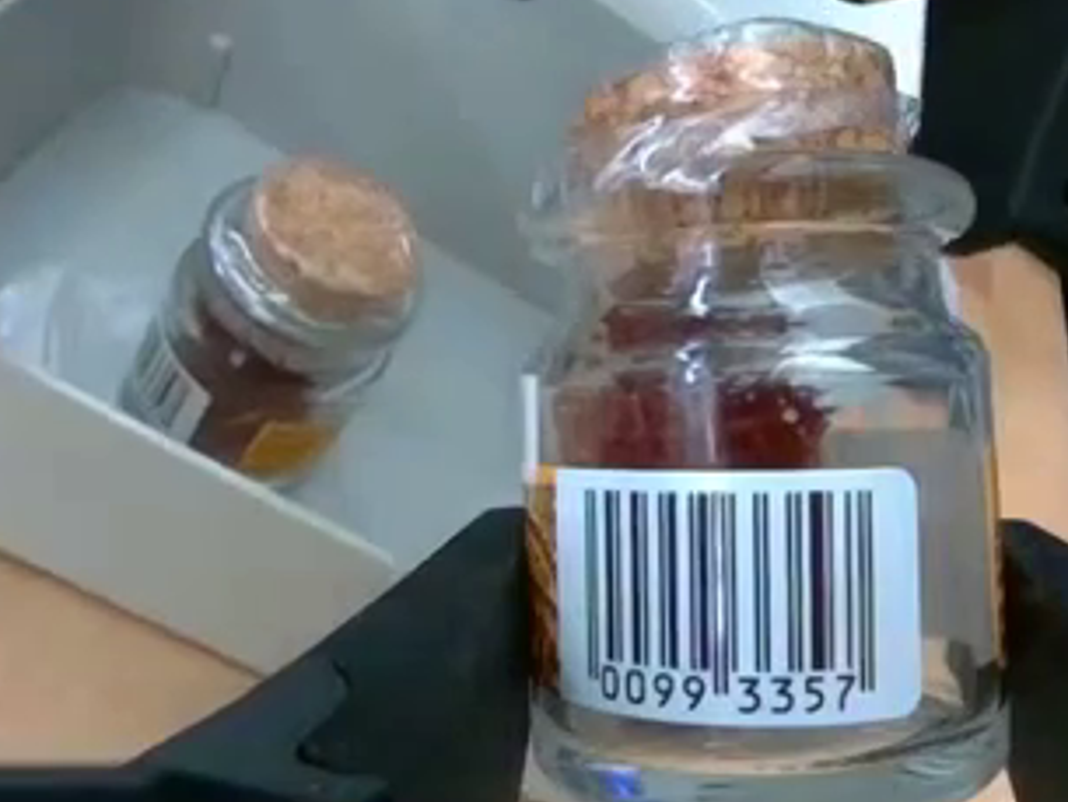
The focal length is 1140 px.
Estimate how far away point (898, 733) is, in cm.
7.7
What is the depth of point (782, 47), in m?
0.086
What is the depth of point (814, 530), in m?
0.076
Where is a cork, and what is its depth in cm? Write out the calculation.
Pixel: (327, 222)
Opposite edges: (250, 239), (414, 239)
Size in the image = 414 − 250 = 164 px
Actual size ≈ 2.7 cm
Distance from the camera = focal length × actual size ÷ size in the image = 1140 × 2.7 ÷ 164 = 18.8 cm
